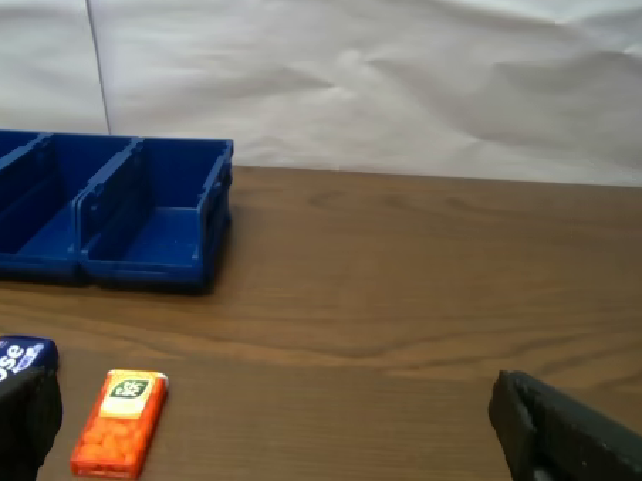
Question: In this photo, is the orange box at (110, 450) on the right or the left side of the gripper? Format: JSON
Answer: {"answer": "left"}

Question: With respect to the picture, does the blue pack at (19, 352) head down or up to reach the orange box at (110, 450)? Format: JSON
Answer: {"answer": "down"}

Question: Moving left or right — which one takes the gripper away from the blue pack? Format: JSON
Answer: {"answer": "right"}

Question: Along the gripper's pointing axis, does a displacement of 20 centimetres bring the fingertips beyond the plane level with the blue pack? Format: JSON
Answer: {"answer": true}

